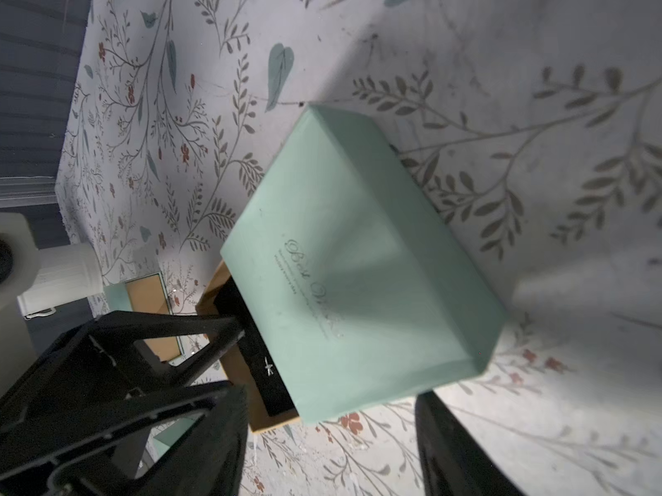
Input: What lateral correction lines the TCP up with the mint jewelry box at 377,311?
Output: right 1.2 cm
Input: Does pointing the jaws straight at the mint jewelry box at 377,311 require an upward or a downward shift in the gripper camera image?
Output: up
